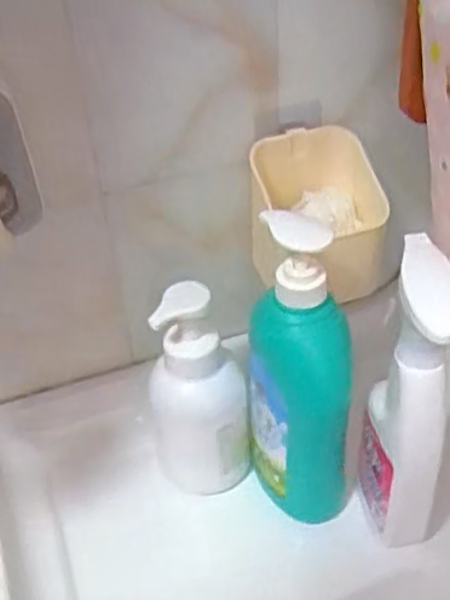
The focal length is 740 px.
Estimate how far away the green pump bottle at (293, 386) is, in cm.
56.1
